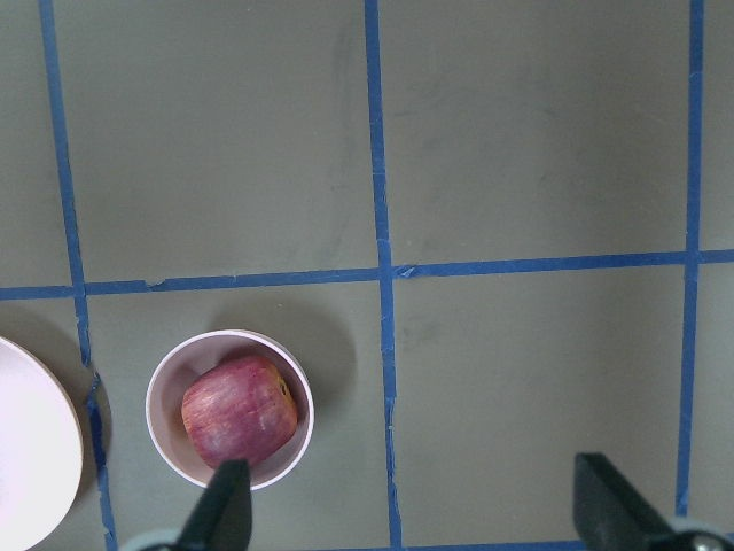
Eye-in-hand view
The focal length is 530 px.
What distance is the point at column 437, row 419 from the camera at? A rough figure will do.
0.42 meters.
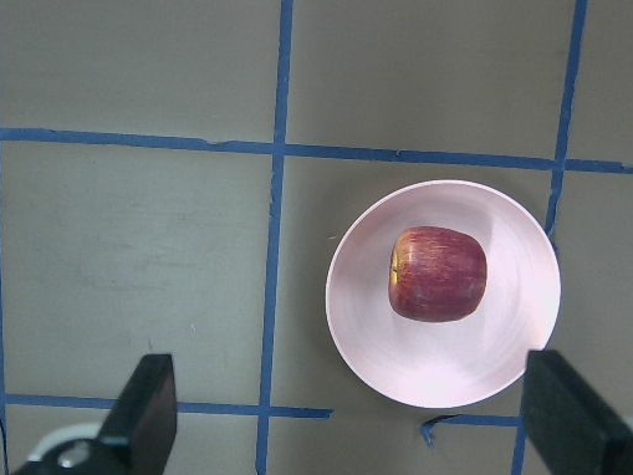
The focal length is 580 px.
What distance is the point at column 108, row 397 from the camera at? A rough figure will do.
0.52 meters.
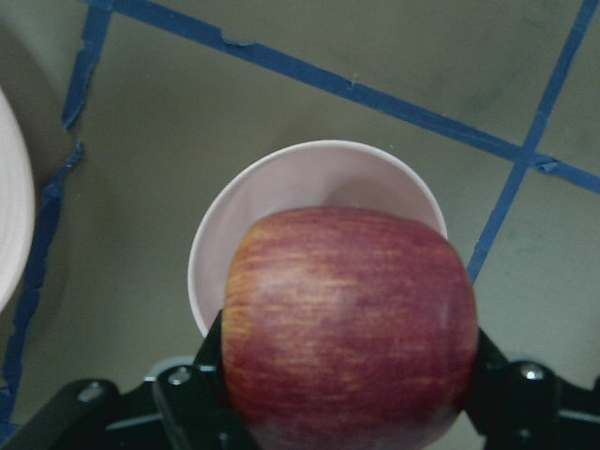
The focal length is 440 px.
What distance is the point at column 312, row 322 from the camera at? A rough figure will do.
0.12 meters.
